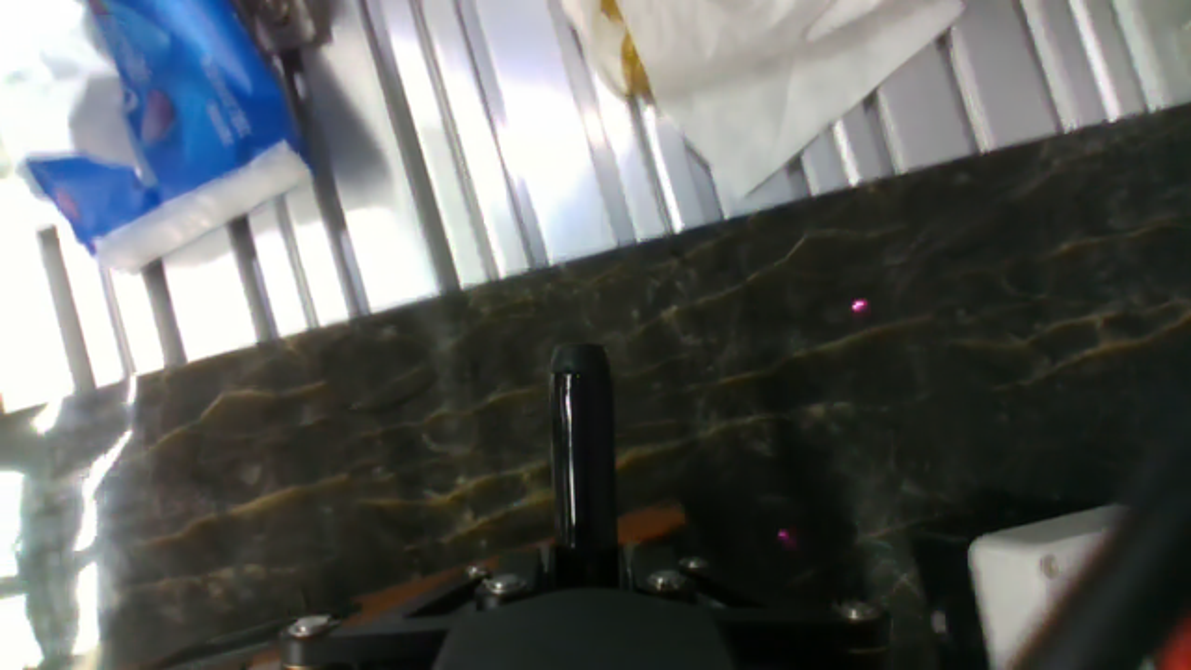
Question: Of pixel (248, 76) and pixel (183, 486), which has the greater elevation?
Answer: pixel (248, 76)

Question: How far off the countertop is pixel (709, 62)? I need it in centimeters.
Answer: 2.5

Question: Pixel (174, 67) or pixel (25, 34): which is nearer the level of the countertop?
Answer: pixel (174, 67)

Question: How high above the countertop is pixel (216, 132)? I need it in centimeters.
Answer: 4.4

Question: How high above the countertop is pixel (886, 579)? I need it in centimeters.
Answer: 0.0

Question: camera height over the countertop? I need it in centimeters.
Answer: 35.7

